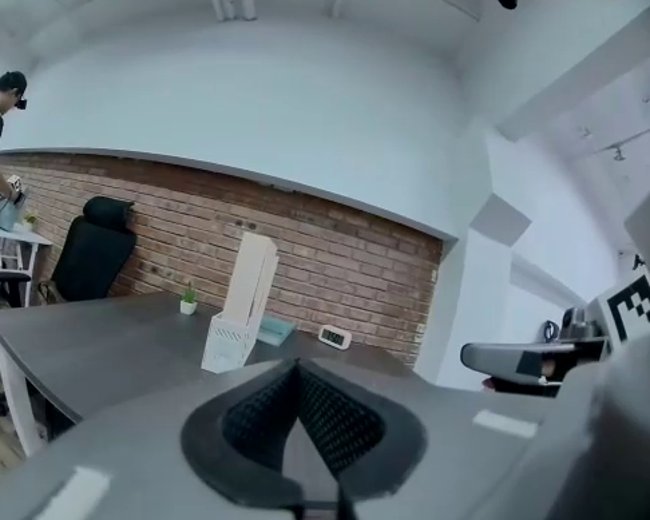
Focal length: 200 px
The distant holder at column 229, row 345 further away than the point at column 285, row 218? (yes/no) No
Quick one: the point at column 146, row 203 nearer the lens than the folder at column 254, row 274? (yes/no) No
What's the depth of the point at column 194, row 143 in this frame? The camera is 80.2 cm from the point at column 194, row 143.
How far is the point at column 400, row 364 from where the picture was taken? Somewhere near 81.7 cm.
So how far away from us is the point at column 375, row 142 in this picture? I'd estimate 98.1 cm.
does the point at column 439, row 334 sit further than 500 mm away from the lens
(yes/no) Yes
